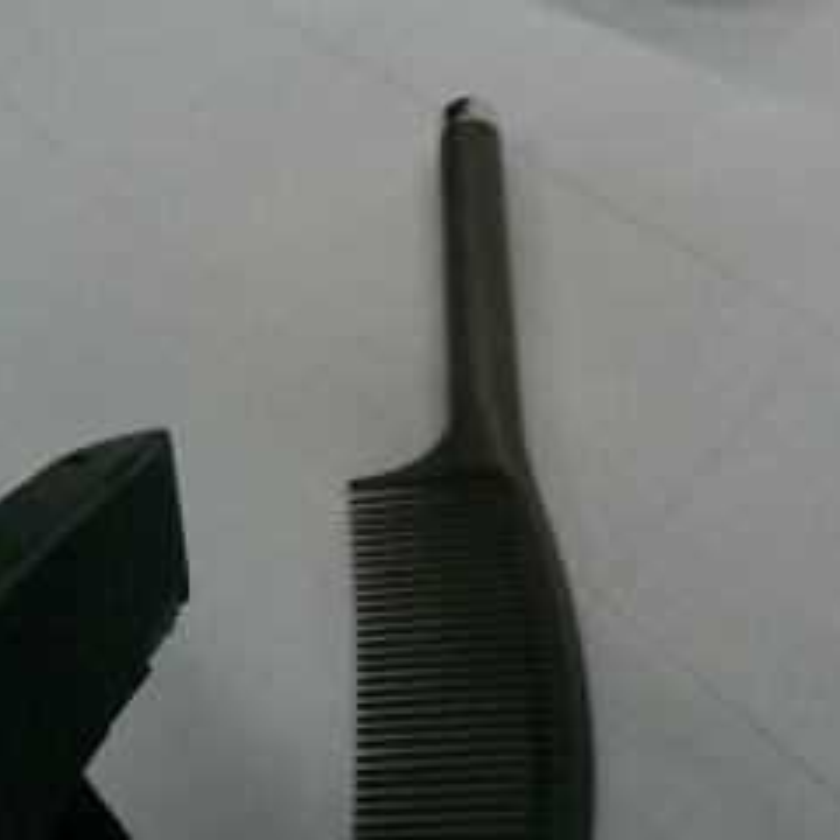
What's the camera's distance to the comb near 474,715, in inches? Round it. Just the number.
7
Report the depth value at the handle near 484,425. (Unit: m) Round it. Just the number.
0.19
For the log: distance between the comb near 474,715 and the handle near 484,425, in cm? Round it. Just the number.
7
